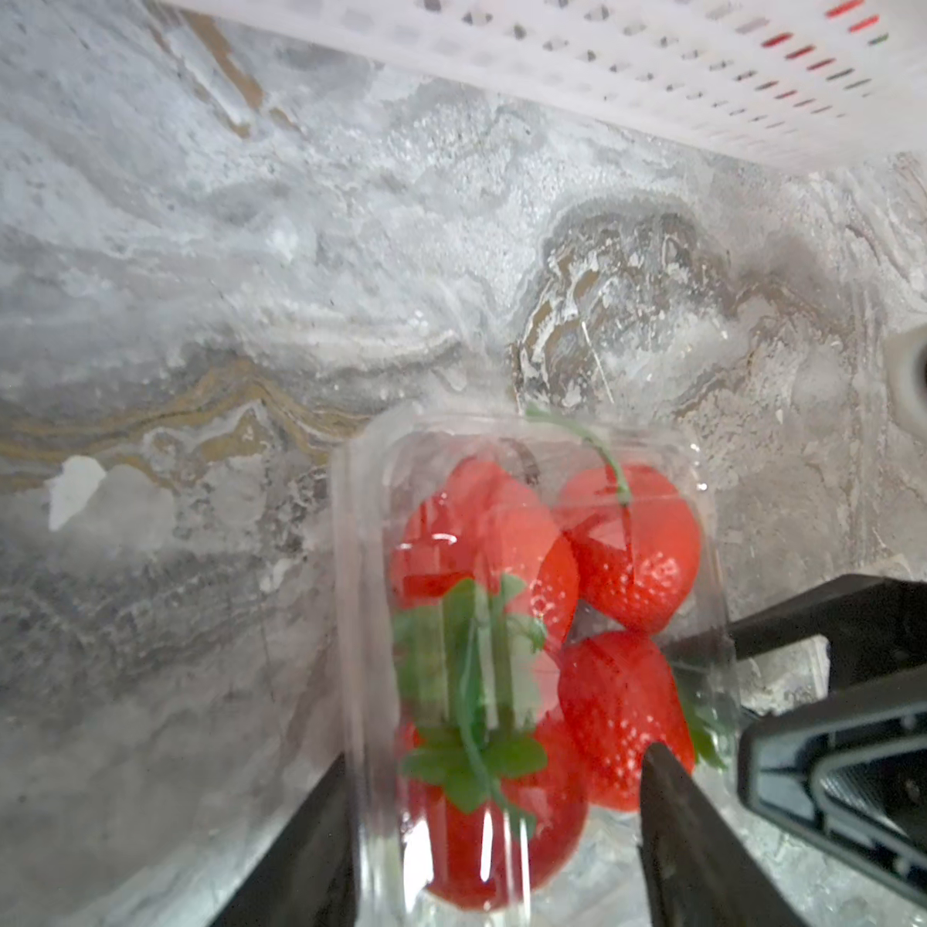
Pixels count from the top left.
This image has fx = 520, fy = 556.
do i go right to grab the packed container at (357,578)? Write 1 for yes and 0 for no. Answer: 0
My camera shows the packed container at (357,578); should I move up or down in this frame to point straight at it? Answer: Up.
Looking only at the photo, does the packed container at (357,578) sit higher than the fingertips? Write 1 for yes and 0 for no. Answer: 1.
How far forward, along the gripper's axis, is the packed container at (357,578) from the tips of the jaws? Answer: About 3.3 centimeters.
